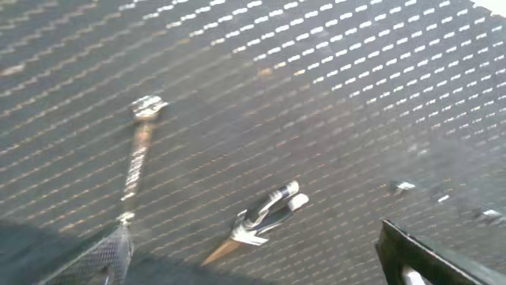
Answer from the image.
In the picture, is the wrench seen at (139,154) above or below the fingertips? above
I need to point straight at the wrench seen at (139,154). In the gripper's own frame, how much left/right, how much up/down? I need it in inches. left by 6 inches, down by 3 inches
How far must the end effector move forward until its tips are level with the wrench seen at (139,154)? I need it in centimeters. about 21 centimeters
